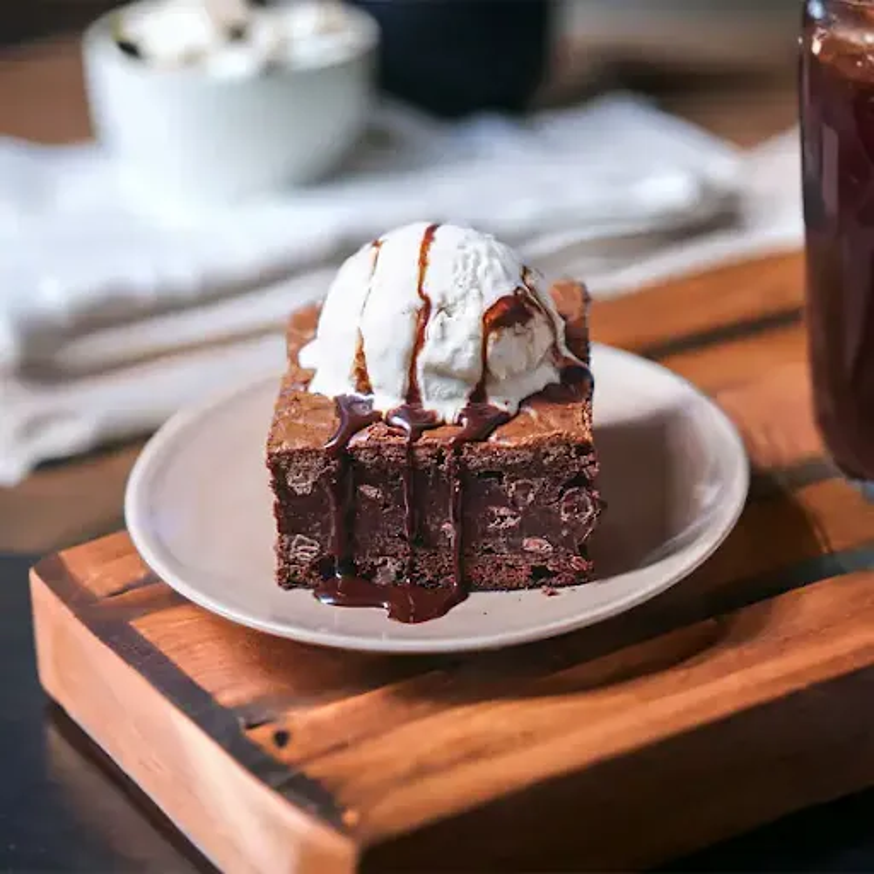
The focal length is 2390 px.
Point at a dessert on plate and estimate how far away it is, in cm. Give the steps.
Pixel: (436, 429)
Edge pixels: (402, 620), (470, 231)
Span in pixels = √((470 − 402)² + (620 − 231)²) = 395 px
True span ≈ 9.4 cm
Distance from the camera = focal length × true span ÷ span in pixels = 2390 × 9.4 ÷ 395 = 56.9 cm
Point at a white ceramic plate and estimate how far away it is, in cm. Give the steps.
Pixel: (632, 540)
Edge pixels: (135, 540), (745, 494)
Span in pixels = √((745 − 135)² + (540 − 494)²) = 612 px
True span ≈ 15.3 cm
Distance from the camera = focal length × true span ÷ span in pixels = 2390 × 15.3 ÷ 612 = 59.8 cm
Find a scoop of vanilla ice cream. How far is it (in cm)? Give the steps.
Pixel: (451, 325)
Edge pixels: (321, 321), (560, 325)
Span in pixels = √((560 − 321)² + (325 − 321)²) = 239 px
True span ≈ 5.7 cm
Distance from the camera = focal length × true span ÷ span in pixels = 2390 × 5.7 ÷ 239 = 57.0 cm
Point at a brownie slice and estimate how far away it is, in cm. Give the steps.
Pixel: (497, 487)
Edge pixels: (272, 487), (593, 483)
Span in pixels = √((593 − 272)² + (487 − 483)²) = 321 px
True span ≈ 7.6 cm
Distance from the camera = focal length × true span ÷ span in pixels = 2390 × 7.6 ÷ 321 = 56.6 cm
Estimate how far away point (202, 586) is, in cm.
56.6
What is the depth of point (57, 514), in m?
0.667
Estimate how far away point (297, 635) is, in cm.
54.5
